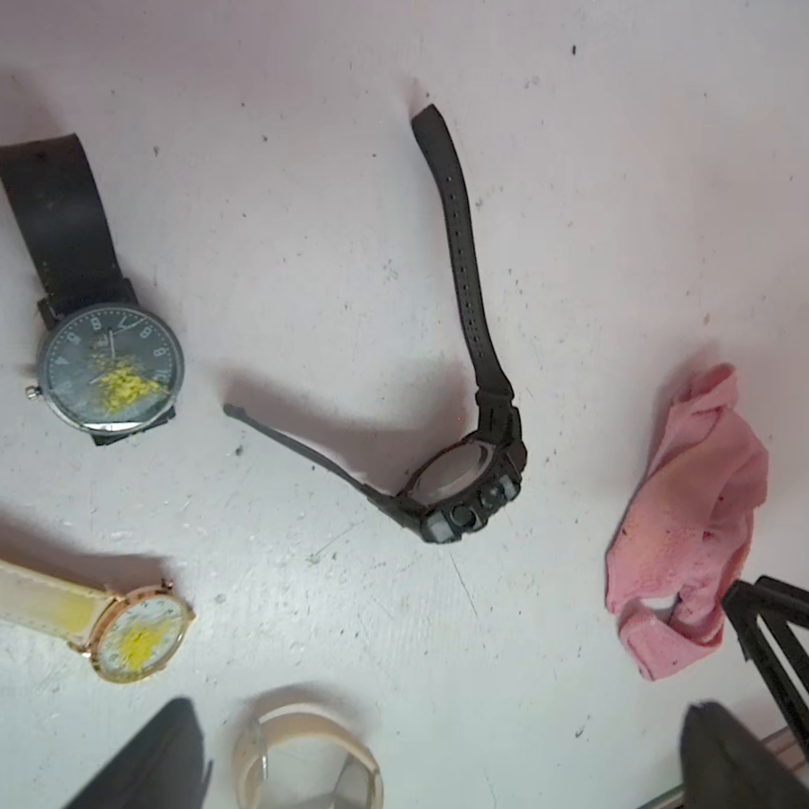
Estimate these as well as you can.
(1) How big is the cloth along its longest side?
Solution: Around 7.4 inches long.
